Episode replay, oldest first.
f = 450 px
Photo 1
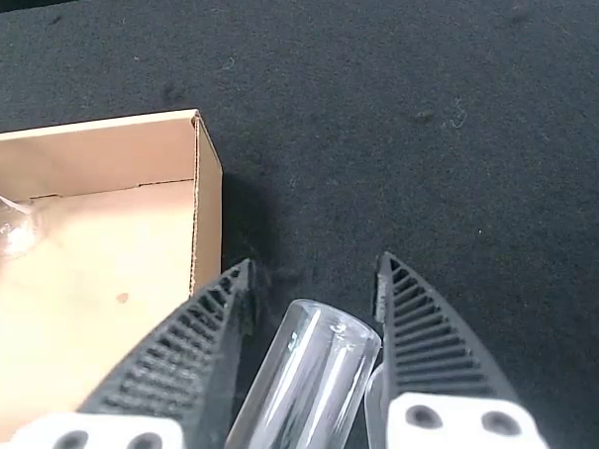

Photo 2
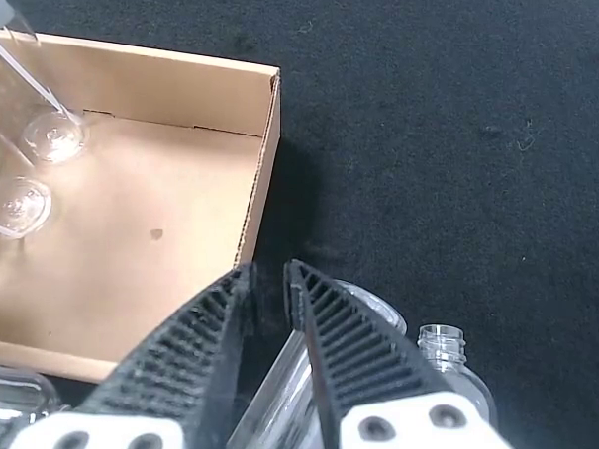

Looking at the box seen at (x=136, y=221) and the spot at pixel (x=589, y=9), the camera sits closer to the box seen at (x=136, y=221).
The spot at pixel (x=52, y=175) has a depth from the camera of 242 millimeters.
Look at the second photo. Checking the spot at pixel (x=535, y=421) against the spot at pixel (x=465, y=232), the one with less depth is the spot at pixel (x=535, y=421).
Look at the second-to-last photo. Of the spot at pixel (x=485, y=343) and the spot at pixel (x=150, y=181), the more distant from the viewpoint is the spot at pixel (x=150, y=181).
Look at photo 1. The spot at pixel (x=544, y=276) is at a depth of 211 millimeters.
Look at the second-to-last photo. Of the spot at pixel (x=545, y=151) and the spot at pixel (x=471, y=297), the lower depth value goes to the spot at pixel (x=471, y=297).
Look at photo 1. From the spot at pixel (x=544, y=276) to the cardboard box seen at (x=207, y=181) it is 167 millimeters.
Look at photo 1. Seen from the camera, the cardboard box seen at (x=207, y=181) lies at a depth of 224 millimeters.
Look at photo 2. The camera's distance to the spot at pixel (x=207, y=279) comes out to 219 millimeters.
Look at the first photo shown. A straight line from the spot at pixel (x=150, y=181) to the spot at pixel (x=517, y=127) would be 212 millimeters long.
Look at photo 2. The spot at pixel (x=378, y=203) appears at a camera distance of 241 millimeters.
